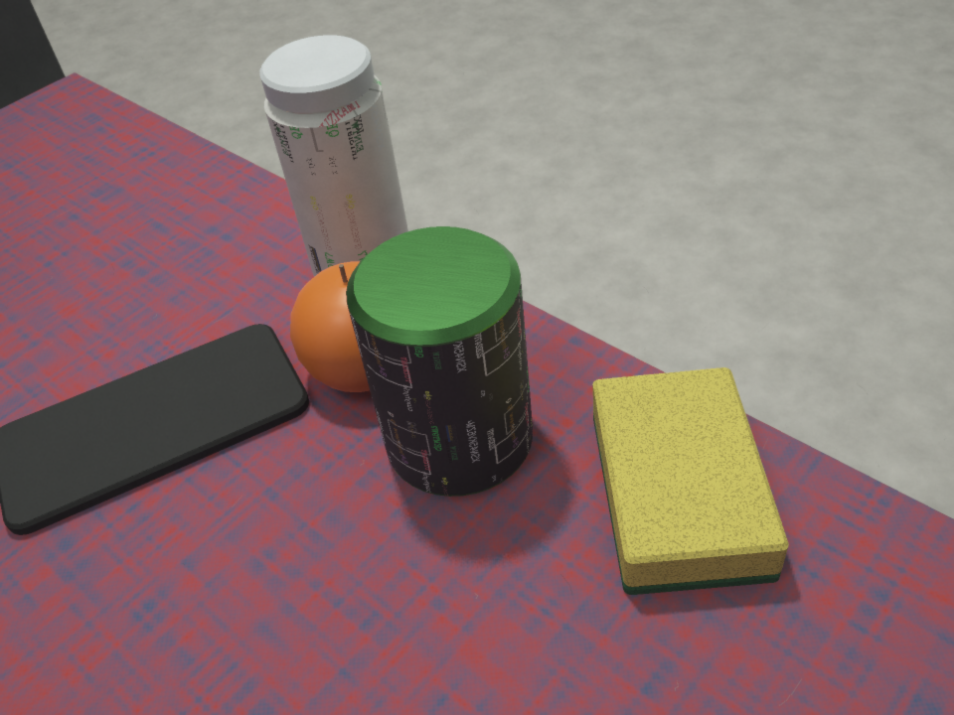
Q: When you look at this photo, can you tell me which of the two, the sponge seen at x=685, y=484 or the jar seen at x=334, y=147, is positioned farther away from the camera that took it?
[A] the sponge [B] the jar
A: [B] the jar
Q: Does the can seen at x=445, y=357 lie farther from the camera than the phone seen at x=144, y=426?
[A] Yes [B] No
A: [B] No
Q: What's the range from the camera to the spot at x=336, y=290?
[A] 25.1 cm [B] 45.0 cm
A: [B] 45.0 cm
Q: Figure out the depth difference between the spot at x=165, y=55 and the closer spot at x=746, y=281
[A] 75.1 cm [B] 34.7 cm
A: [A] 75.1 cm
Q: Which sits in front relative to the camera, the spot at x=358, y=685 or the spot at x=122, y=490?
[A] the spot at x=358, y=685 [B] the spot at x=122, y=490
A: [A] the spot at x=358, y=685
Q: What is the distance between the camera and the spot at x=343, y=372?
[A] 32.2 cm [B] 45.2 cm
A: [B] 45.2 cm
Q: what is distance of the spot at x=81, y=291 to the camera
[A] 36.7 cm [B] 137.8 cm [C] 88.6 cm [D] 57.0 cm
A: [D] 57.0 cm
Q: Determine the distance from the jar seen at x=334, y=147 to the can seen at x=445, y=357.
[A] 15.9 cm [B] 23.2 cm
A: [A] 15.9 cm
